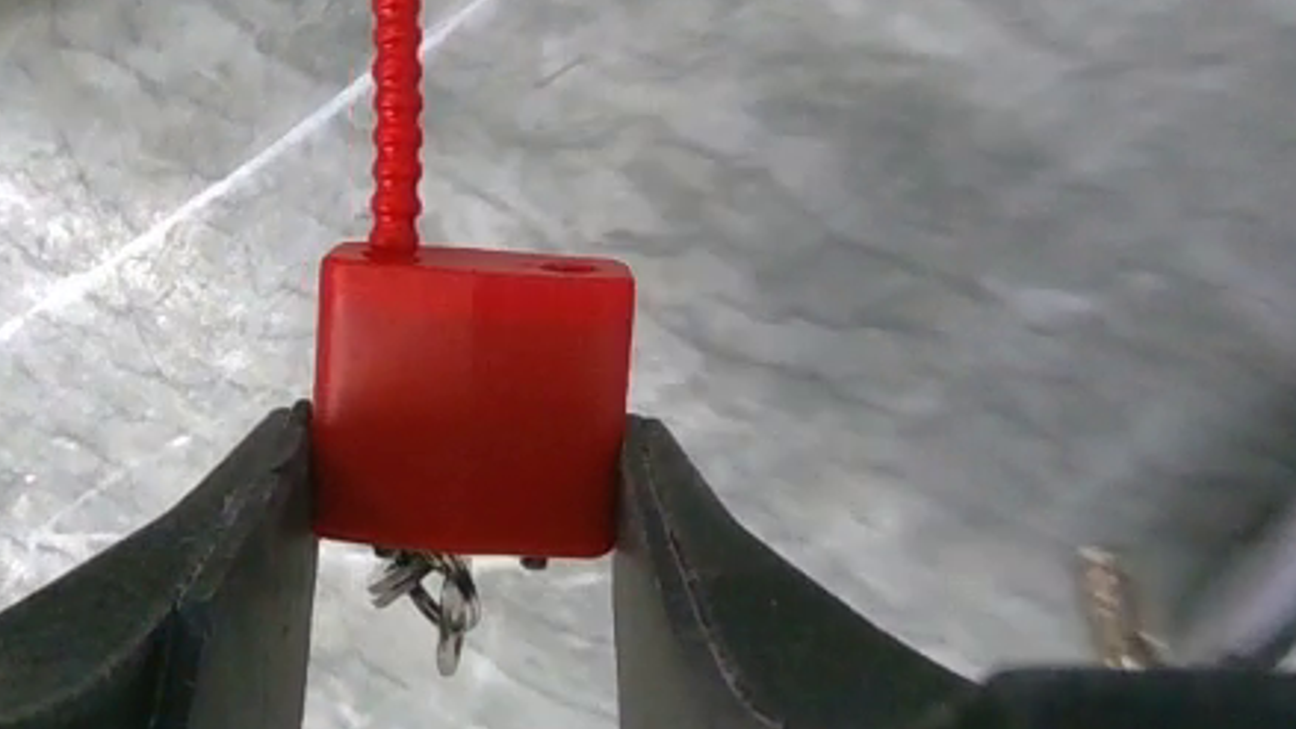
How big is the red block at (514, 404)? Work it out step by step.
Real span ≈ 3.2 cm
Opposite edges: (317, 391), (623, 412)
Apparent span = √((623 − 317)² + (412 − 391)²) = 307 px
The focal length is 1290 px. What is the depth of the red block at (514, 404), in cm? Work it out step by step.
Depth = focal length × real span ÷ apparent span = 1290 × 3.2 ÷ 307 = 13.4 cm
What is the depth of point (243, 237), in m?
0.226
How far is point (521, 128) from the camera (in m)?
0.214
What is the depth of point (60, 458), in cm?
24.0
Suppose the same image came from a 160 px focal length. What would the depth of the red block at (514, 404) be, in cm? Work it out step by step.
Depth = focal length × real span ÷ apparent span = 160 × 3.2 ÷ 307 = 1.7 cm
